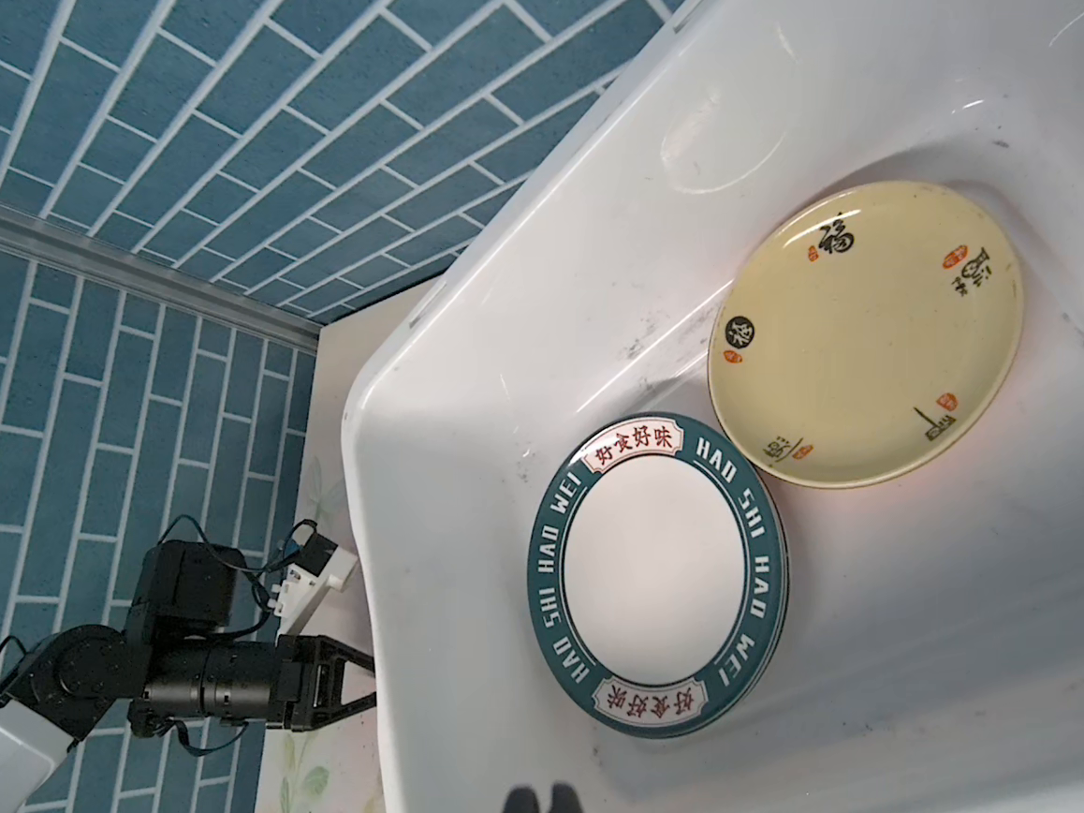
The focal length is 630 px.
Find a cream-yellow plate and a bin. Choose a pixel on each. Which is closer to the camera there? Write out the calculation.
Cream-yellow plate: pixel (869, 335), depth ≈ 32.4 cm
Bin: pixel (1076, 647), depth ≈ 25.8 cm
Comparison: 25.8 < 32.4
Closer: bin
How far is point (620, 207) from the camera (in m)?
0.341
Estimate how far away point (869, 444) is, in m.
0.314
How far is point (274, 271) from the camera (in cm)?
70.3
